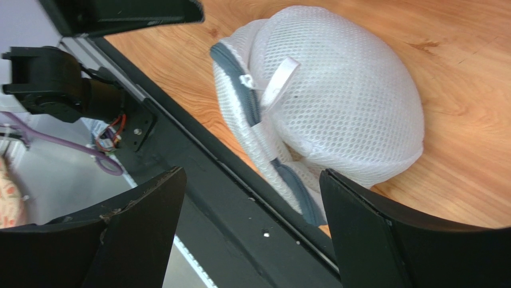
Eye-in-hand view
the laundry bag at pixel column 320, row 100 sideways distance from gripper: 4.9 cm to the right.
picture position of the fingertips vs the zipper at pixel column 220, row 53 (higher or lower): Lower.
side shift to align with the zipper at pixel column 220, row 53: 2.0 cm to the left.
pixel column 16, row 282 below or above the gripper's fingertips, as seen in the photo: Below.
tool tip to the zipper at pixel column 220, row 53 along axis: 7.0 cm.
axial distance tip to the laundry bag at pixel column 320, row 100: 5.9 cm.
